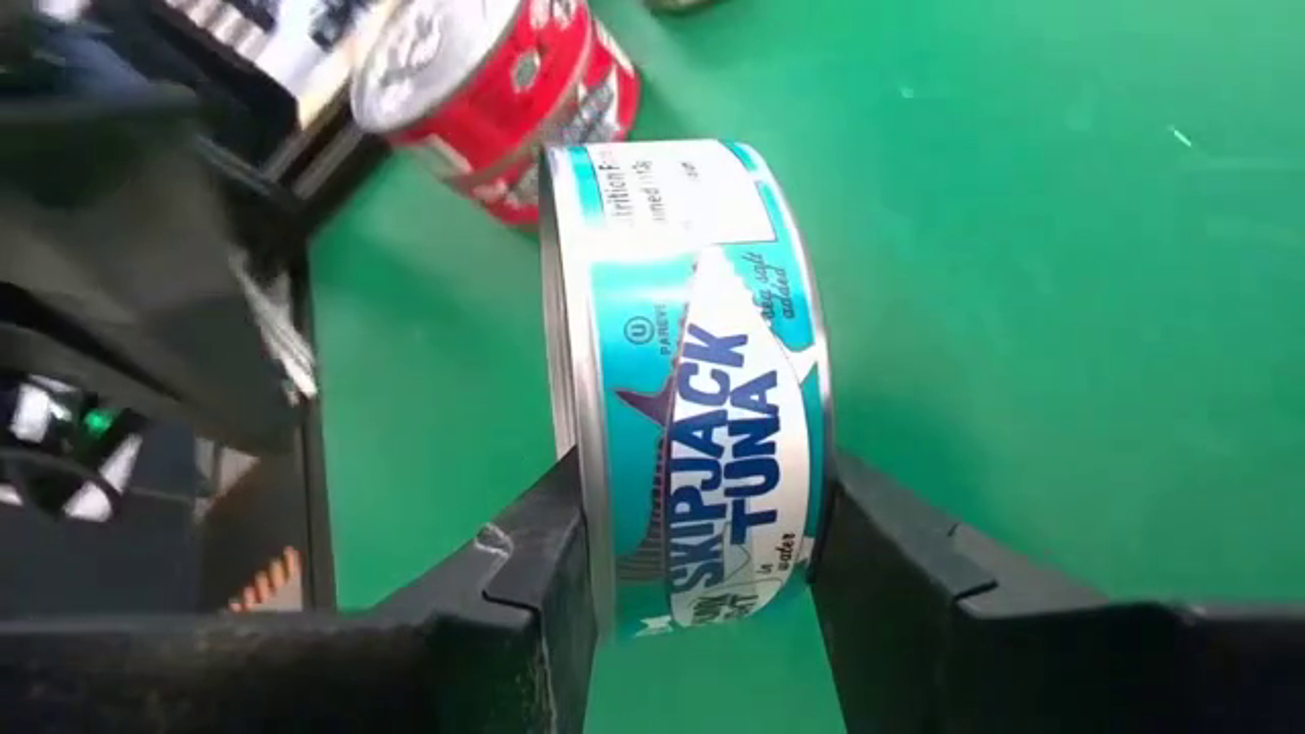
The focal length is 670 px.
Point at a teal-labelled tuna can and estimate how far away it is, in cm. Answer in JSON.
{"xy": [682, 304], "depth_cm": 8.6}
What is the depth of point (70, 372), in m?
0.15
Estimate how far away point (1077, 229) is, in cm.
14.9
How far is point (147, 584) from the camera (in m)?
1.72
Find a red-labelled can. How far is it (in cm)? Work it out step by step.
Pixel: (592, 119)
Edges: (490, 210), (627, 59)
Size in pixels = sqrt((627 - 490)^2 + (210 - 59)^2) = 204 px
True size ≈ 7.4 cm
Depth = focal length * true size / size in pixels = 670 * 7.4 / 204 = 24.3 cm
